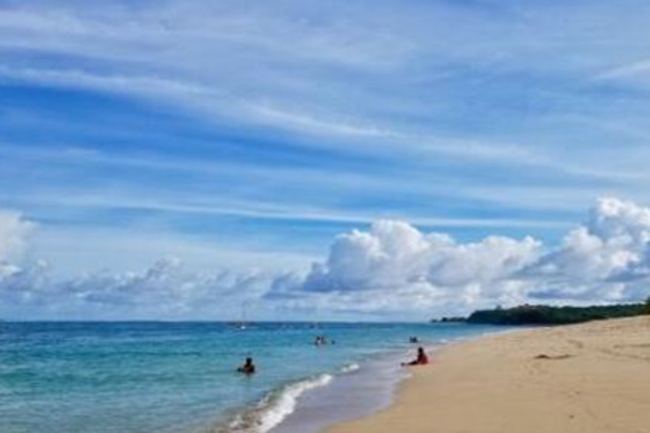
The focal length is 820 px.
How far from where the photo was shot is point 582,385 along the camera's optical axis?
21502 mm

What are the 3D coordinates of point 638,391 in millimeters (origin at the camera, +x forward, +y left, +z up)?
(18833, -7311, -4070)

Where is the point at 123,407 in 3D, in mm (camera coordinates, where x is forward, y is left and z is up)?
(24340, 6021, -5698)

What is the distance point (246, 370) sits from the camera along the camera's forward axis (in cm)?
3884

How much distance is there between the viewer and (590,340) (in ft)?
157

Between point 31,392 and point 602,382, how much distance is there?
67.1 ft

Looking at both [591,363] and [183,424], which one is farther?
[591,363]

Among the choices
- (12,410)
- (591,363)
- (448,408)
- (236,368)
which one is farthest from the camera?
(236,368)

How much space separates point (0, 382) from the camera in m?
36.1

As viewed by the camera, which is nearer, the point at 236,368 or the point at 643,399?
the point at 643,399

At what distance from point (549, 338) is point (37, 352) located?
4102cm

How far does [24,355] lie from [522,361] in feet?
140

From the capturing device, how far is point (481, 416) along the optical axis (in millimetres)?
17139

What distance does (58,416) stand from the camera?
22.5 meters

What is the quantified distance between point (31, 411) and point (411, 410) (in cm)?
1138

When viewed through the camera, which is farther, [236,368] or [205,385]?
[236,368]

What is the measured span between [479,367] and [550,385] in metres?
12.5

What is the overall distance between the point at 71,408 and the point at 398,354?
39374 mm

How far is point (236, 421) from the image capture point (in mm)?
20606

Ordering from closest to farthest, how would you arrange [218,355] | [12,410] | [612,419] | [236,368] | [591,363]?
[612,419] < [12,410] < [591,363] < [236,368] < [218,355]

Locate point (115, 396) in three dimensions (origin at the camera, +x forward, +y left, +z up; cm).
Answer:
(2774, 711, -614)

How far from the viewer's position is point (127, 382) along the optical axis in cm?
3430

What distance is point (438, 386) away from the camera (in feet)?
89.4
